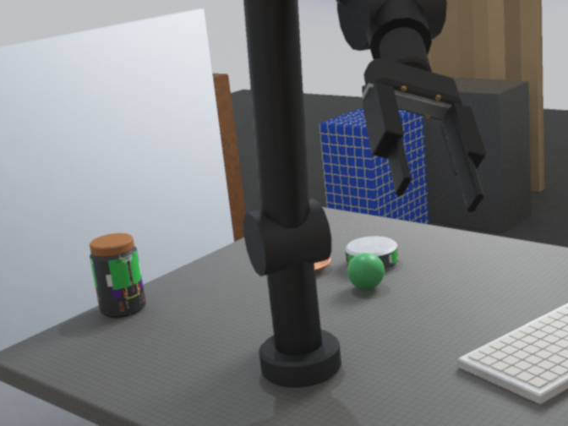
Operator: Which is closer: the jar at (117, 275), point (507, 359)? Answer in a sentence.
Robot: In the comparison between the jar at (117, 275) and point (507, 359), the closer to the camera is point (507, 359).
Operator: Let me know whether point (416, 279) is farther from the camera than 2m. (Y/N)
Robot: N
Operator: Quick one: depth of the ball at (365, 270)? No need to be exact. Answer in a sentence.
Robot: The camera depth at the ball at (365, 270) is 1.3m.
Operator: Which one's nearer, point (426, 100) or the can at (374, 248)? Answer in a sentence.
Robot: Of the can at (374, 248) and point (426, 100), the one nearer the lens is point (426, 100).
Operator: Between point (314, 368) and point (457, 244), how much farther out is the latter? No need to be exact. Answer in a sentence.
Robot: The depth of point (457, 244) exceeds that of point (314, 368) by 0.4m.
